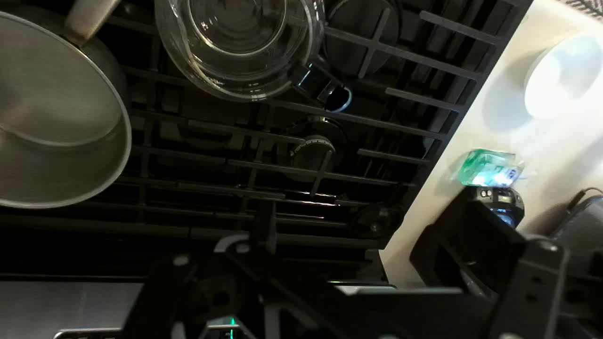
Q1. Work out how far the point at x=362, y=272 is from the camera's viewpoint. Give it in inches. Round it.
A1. 27

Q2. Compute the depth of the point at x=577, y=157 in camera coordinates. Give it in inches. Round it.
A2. 27

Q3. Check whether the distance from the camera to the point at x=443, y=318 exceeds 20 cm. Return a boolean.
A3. False

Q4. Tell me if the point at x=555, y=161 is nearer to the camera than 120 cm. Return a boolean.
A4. True

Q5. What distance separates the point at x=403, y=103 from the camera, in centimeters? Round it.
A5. 53

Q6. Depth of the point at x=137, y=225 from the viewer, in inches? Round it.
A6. 21

